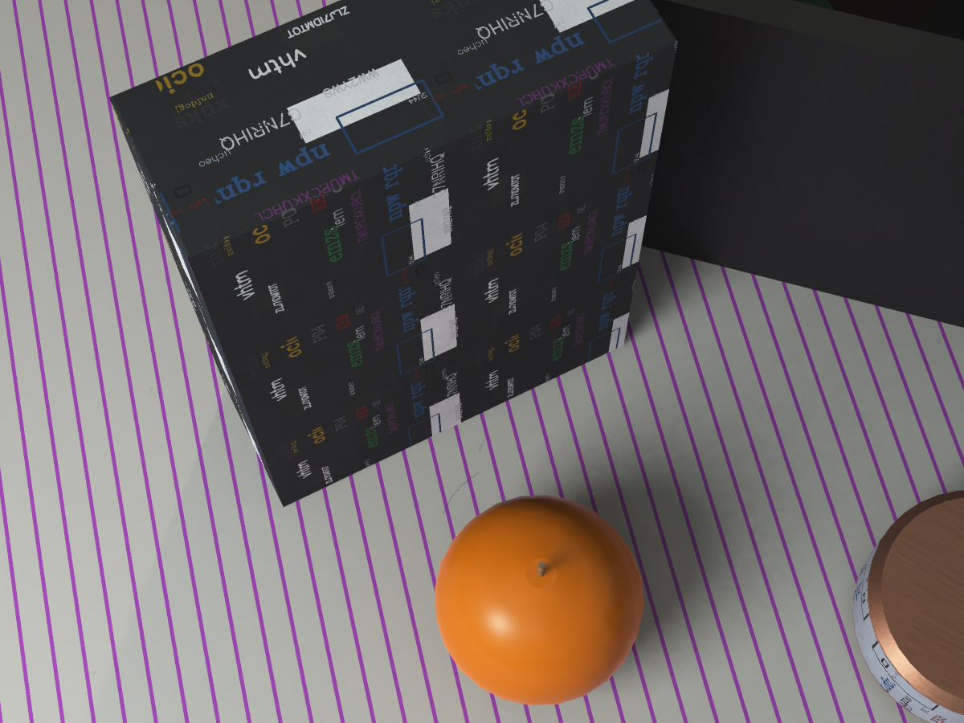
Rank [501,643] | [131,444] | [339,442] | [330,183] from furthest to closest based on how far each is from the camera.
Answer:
[131,444] > [339,442] > [501,643] > [330,183]

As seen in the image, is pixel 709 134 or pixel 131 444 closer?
pixel 709 134

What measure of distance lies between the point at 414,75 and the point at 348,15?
0.092 ft

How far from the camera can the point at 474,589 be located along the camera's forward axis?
563 mm

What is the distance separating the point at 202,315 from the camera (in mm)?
532

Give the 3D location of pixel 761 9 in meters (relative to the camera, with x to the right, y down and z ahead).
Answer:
(0.090, -0.113, 0.527)

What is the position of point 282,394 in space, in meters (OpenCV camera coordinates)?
(-0.067, 0.011, 0.548)

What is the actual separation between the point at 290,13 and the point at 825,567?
1.100 ft

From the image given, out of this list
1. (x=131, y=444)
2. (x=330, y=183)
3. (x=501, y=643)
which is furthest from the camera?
(x=131, y=444)

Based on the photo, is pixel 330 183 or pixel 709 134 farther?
pixel 709 134

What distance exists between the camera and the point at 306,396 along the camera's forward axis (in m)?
0.558

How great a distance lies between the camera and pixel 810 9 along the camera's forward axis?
1.730 ft

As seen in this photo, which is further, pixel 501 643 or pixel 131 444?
pixel 131 444

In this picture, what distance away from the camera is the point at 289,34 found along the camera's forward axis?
0.468 m

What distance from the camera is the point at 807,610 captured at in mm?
623

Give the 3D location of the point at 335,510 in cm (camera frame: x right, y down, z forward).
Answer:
(-5.7, 5.8, 64.0)

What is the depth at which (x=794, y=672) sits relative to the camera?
0.614m

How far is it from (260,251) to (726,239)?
10.17 inches

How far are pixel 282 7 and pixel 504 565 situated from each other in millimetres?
301

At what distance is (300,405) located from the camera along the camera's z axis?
562 millimetres

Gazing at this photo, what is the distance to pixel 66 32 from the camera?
72.8cm

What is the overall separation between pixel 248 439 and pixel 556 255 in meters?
0.166

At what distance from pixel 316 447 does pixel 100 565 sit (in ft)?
0.336
